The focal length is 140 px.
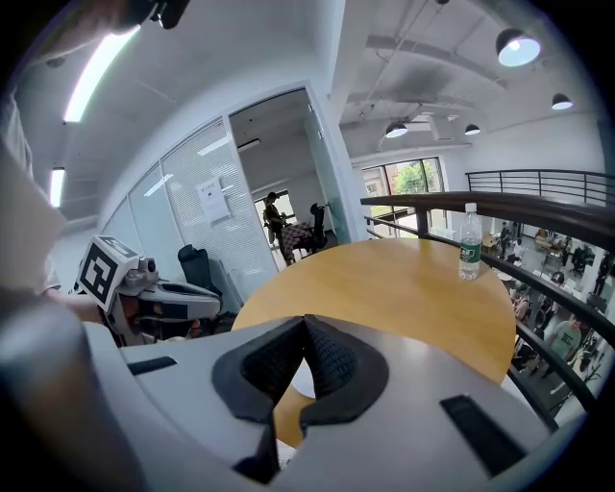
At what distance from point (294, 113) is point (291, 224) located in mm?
2679

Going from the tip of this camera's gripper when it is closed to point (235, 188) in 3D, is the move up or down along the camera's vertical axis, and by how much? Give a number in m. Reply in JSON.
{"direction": "up", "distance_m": 0.637}

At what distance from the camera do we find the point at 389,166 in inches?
171.04

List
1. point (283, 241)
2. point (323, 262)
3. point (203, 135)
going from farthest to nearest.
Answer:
point (283, 241) > point (203, 135) > point (323, 262)

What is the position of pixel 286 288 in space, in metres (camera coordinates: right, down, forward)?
(-0.092, 0.210, 0.656)

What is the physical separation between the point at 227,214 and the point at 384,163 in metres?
4.98

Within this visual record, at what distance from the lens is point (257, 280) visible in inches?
65.19

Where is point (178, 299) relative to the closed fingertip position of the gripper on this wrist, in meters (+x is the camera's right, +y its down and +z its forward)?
(-0.141, 0.011, 0.023)

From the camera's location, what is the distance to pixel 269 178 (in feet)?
12.80

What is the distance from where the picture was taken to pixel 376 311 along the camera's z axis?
36.4 cm

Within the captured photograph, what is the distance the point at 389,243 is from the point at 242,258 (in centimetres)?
147.9

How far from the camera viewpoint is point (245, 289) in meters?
1.69

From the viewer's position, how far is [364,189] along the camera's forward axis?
14.298 feet

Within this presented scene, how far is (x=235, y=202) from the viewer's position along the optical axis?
4.714 feet

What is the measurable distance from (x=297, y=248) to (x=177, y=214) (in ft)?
6.86

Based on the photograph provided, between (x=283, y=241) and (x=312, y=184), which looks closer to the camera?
(x=283, y=241)

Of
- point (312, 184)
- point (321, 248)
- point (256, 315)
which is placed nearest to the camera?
point (256, 315)

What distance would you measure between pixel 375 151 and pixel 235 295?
193.37 inches

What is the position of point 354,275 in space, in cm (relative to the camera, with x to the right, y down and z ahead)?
(20.0, 13.4, 58.9)

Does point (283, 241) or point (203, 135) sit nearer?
point (203, 135)

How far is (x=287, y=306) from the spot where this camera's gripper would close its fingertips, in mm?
461

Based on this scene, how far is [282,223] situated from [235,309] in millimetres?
2078

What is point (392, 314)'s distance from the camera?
13.09 inches

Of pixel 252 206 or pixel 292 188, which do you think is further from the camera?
pixel 292 188

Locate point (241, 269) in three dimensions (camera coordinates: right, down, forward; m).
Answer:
(-0.769, 0.307, 1.621)

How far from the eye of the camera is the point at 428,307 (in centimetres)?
29.9

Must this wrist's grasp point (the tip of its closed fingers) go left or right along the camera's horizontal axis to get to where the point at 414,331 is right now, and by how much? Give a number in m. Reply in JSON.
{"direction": "right", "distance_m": 0.257}
